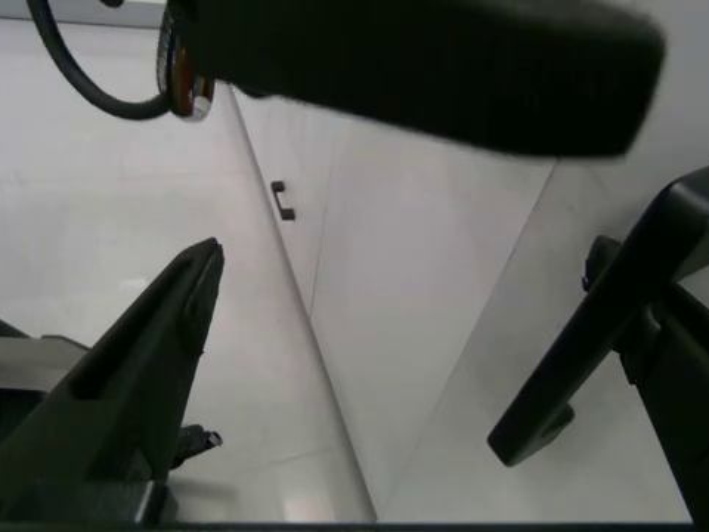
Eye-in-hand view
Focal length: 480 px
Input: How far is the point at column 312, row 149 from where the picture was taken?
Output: The depth is 663 mm.
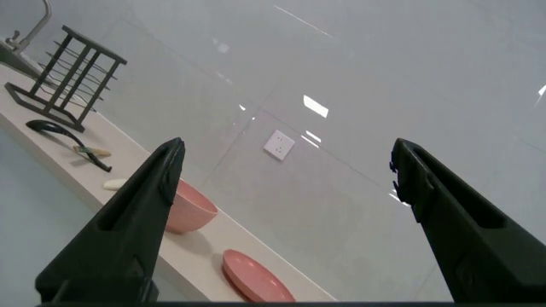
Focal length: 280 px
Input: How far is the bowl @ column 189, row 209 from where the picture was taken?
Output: The depth is 466 mm.
